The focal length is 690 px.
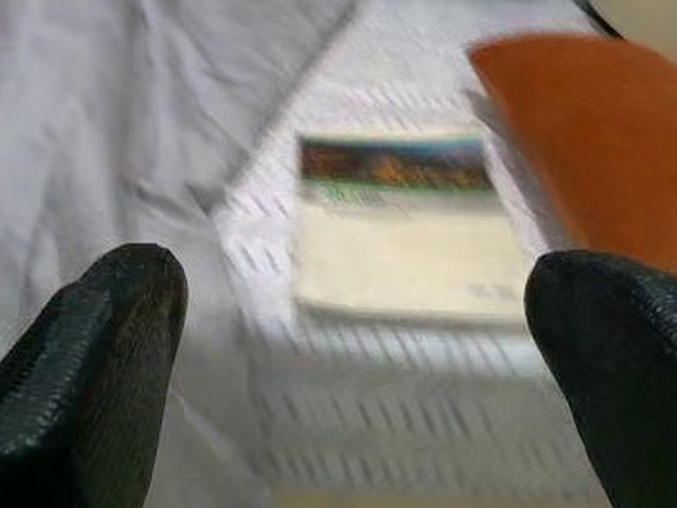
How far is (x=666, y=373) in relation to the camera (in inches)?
2.78

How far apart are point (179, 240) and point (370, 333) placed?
0.573ft

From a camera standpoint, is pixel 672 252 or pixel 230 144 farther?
pixel 230 144

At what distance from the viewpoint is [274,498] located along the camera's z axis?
63.0 centimetres

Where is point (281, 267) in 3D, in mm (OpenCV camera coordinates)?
(-48, 11, 573)

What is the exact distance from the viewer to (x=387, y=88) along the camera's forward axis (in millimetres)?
880

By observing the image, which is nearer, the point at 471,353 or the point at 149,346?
the point at 149,346

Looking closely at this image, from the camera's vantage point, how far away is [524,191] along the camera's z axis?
69.9cm

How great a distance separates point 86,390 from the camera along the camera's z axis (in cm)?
6.4

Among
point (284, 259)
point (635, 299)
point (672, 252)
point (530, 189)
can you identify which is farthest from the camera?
point (530, 189)

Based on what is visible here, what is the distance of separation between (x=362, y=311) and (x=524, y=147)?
27.3 cm

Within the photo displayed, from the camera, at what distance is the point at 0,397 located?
62 millimetres

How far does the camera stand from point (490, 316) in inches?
21.73

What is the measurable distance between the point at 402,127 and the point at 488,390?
1.184 ft

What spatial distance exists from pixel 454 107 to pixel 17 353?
32.69 inches

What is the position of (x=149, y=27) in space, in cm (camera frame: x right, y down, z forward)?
(-25.2, -30.2, 89.0)

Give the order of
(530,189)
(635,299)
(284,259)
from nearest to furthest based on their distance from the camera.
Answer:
1. (635,299)
2. (284,259)
3. (530,189)

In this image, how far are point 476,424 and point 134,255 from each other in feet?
1.679

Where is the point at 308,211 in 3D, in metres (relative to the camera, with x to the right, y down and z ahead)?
(-0.029, -0.040, 0.634)

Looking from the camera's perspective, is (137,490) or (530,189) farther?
(530,189)

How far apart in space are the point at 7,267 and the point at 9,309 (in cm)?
3.3

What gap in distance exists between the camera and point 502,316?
1.814 ft

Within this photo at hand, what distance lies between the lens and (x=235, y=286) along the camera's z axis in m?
0.555
